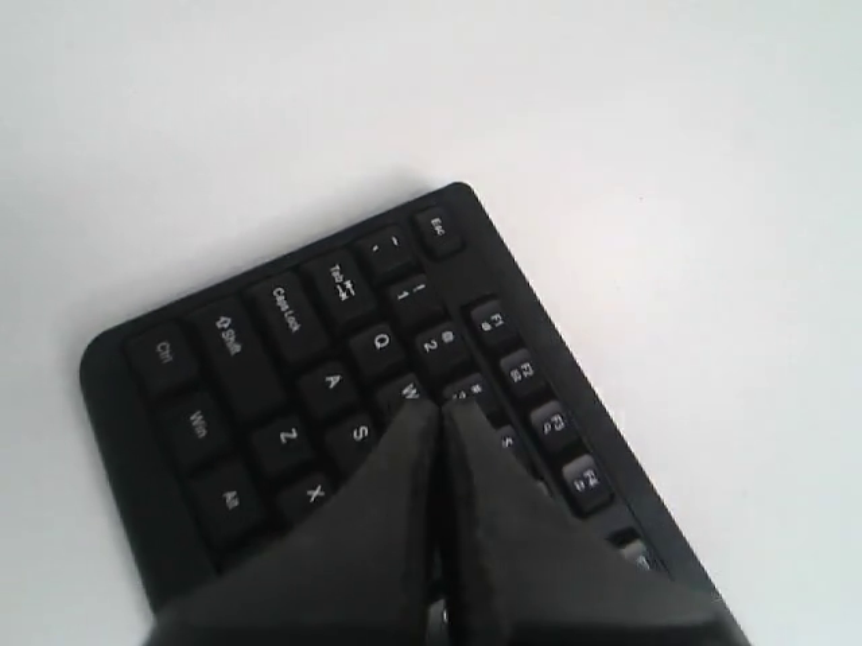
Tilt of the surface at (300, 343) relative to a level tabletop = 0°
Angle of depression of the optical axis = 71°
